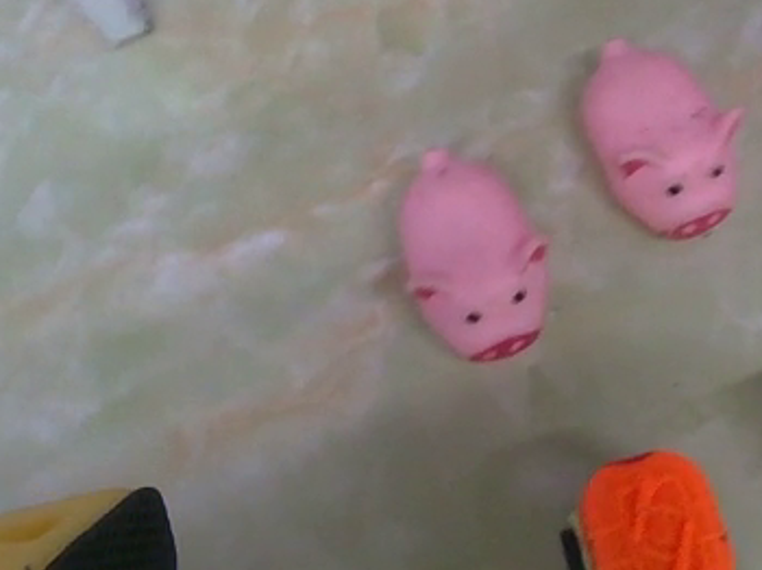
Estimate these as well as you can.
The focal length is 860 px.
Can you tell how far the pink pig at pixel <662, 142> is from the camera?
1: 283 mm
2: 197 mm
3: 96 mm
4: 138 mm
2: 197 mm
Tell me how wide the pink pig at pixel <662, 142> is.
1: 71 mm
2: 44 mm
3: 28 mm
2: 44 mm
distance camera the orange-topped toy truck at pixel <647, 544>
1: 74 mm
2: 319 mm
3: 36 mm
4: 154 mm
4: 154 mm
